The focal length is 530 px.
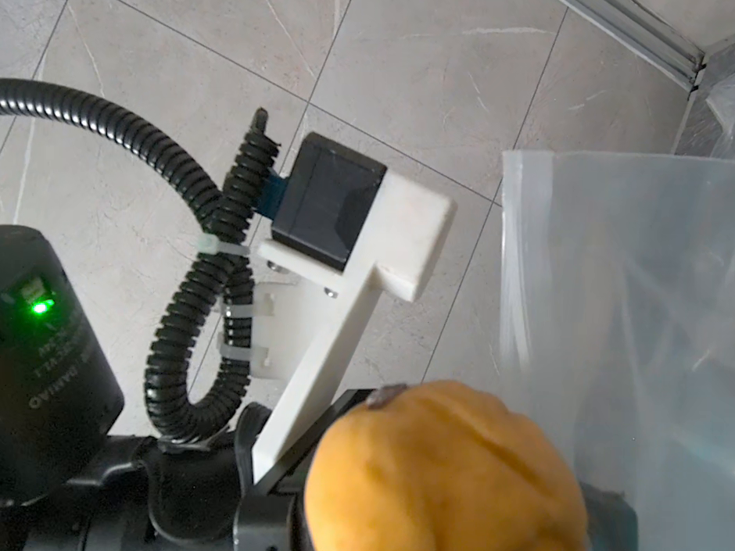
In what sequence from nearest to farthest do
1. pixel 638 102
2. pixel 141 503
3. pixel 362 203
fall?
pixel 362 203, pixel 141 503, pixel 638 102

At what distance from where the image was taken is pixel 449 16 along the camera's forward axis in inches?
25.68

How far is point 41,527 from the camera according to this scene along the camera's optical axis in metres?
0.164

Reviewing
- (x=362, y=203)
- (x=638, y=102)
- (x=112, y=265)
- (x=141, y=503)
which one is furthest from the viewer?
(x=638, y=102)

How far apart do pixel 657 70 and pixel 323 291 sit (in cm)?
72.4

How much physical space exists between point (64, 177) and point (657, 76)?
28.96 inches

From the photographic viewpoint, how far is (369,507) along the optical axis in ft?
0.259

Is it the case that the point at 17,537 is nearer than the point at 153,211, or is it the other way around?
the point at 17,537

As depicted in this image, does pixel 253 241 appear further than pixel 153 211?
No

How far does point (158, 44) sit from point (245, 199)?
55.4 cm

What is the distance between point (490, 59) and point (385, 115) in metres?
0.153

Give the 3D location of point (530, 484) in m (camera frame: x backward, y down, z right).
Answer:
(-0.082, 0.032, 0.027)

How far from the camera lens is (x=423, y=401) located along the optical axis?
0.090 metres

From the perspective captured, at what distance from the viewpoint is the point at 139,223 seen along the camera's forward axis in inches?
24.81

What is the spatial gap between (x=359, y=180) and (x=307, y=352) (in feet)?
0.150

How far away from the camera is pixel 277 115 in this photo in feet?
2.096

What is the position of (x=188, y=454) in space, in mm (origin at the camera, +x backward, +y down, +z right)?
(-169, 51, -52)

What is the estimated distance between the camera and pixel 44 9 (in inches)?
24.47

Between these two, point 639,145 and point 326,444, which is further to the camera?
point 639,145

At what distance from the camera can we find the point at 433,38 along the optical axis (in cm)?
65.1

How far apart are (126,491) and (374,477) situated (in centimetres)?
11.7

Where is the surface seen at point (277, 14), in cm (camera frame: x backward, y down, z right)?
(-63.7, -27.7, -9.6)

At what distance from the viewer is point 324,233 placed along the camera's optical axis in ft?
0.481
